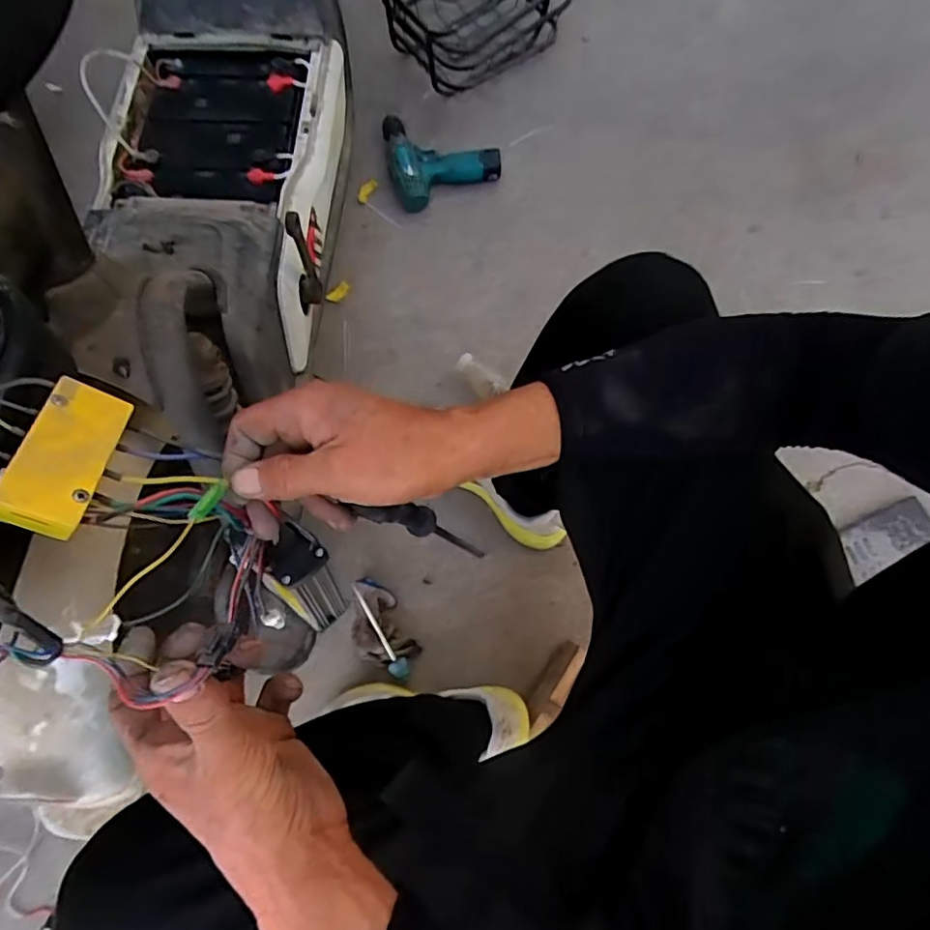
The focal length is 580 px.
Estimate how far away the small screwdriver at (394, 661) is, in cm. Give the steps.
Edges: (353, 590), (408, 678)
True size parallel to the image plane ~ 14.6 cm
Size in the image = sqrt((408 - 353)**2 + (678 - 590)**2) = 104 px
Depth = focal length * true size / size in the image = 580 * 14.6 / 104 = 81.4 cm
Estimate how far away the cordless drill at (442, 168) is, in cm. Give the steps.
Edges: (386, 165), (501, 165)
True size parallel to the image plane ~ 20.4 cm
Size in the image = 501 - 386 = 115 px
Depth = focal length * true size / size in the image = 580 * 20.4 / 115 = 102.9 cm
